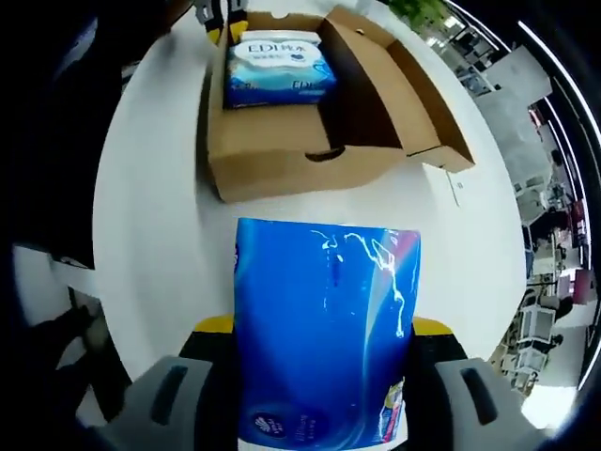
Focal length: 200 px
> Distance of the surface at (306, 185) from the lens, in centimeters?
Roughly 18.6 centimeters
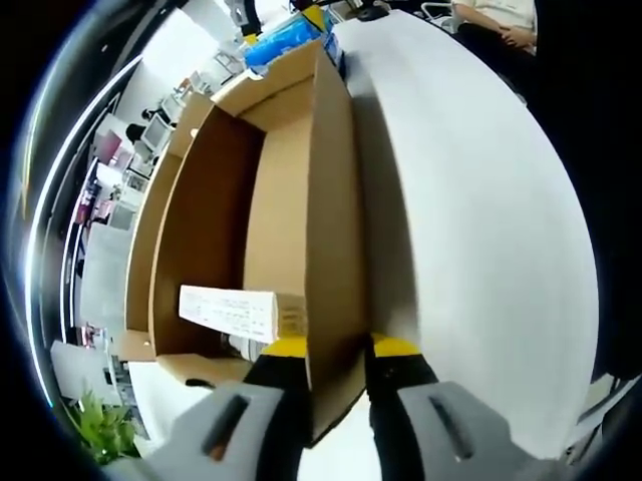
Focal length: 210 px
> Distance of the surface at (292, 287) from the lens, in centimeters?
Roughly 17.3 centimeters
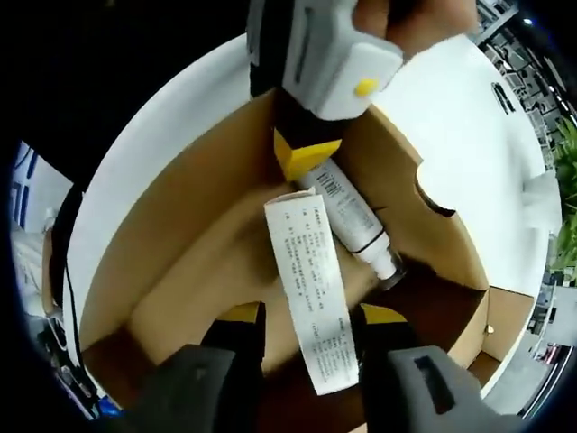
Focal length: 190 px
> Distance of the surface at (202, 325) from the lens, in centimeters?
Roughly 13.4 centimeters
